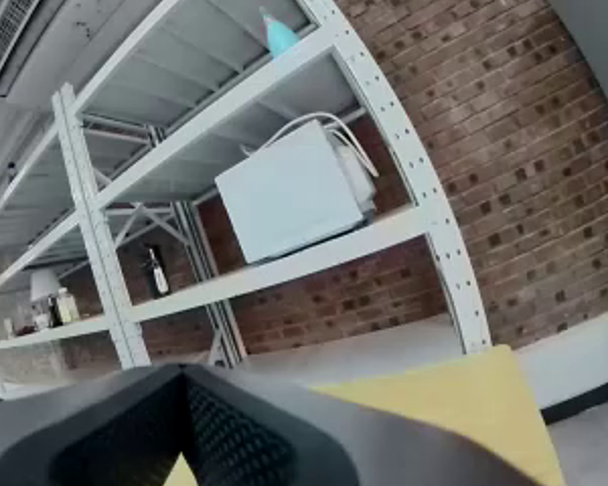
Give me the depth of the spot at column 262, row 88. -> Depth: 0.630 m.
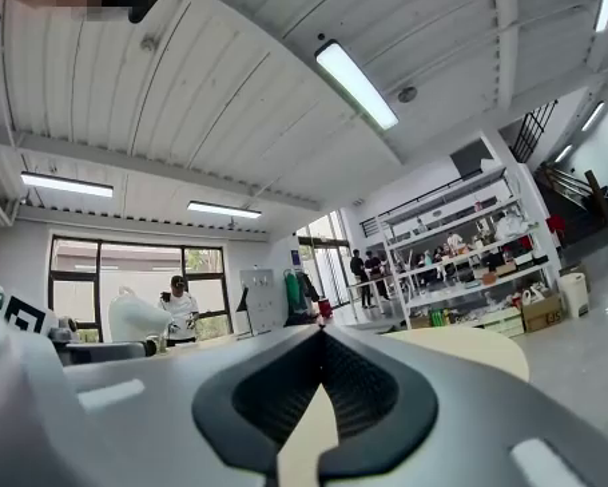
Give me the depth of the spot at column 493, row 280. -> Depth: 1.694 m.
